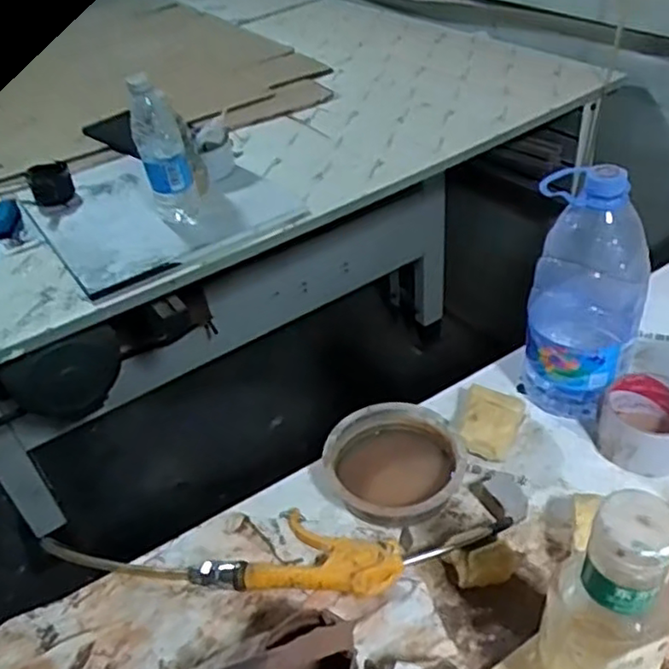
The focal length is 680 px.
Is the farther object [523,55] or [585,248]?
[523,55]

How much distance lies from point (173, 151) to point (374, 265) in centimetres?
87.4

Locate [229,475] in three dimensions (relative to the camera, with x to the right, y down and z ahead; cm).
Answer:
(-26.9, 36.1, 172.7)

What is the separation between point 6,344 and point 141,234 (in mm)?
257

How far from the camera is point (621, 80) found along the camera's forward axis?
4.218 feet

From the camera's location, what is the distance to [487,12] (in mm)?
1615

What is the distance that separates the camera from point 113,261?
887mm

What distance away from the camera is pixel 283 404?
1.86 m

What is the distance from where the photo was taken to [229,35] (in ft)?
5.47

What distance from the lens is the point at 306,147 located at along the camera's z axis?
3.773ft

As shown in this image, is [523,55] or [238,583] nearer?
[238,583]

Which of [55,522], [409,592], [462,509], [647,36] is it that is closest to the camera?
[409,592]

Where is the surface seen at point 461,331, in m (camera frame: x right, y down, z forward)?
(0.379, -0.009, 2.022)

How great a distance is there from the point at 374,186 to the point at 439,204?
0.70 metres

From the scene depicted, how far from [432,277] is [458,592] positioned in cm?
141.0

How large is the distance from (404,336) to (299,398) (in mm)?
379

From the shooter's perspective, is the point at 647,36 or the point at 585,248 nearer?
the point at 585,248

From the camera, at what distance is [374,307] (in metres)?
2.06

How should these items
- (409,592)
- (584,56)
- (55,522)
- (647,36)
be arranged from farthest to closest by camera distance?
(55,522), (584,56), (647,36), (409,592)

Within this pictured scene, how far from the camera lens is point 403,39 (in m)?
1.57

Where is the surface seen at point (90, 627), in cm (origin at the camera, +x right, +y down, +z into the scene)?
(-19.6, 23.6, 54.5)

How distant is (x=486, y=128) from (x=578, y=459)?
70.9 centimetres

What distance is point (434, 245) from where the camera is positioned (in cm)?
182.8
